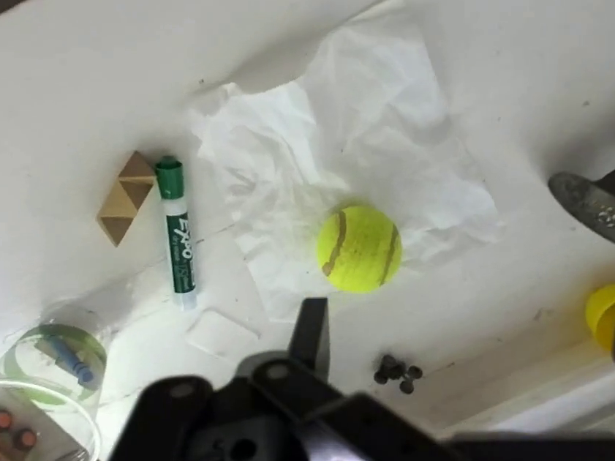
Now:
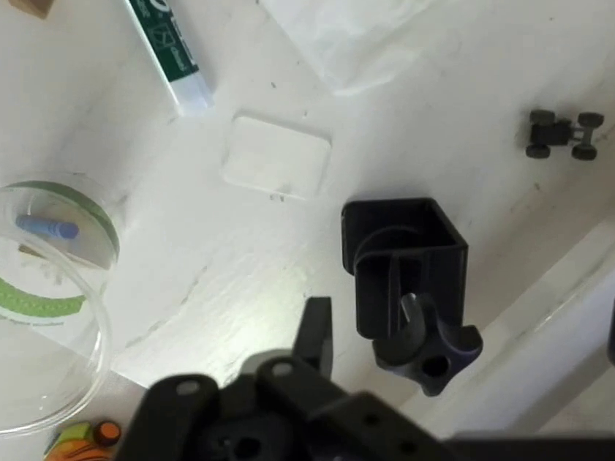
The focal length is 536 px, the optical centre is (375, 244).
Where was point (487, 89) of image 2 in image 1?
[362, 336]
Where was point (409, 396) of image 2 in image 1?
out of view
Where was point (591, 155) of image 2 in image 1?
[410, 391]
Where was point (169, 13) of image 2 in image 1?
[190, 259]
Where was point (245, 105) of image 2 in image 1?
[214, 305]
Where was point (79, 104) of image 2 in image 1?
[111, 278]
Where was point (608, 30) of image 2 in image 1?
[440, 326]
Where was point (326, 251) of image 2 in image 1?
hidden
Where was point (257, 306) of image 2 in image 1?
hidden
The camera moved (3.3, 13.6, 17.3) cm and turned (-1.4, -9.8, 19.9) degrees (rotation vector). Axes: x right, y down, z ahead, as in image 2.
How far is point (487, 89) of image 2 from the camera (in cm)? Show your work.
Match in image 1: (362, 336)
Lens distortion: small
Without the rotation = (362, 336) rotated by (1.4, 9.8, -19.9) degrees = (483, 307)
Shift in y = 307 - 89 = 218 px
Pixels from centre = 307 - 244 = 63 px
Depth = (focal length * move down - pixels from centre * move ahead) / shift = (536 * 13.6 - 63 * 17.3) / 218 = (7289.6 - 1089.9) / 218 = 6199.7 / 218 = 28.4 cm
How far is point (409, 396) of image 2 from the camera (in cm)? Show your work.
Match in image 1: out of view, so can't triangulate
Depth: about 36.8 cm
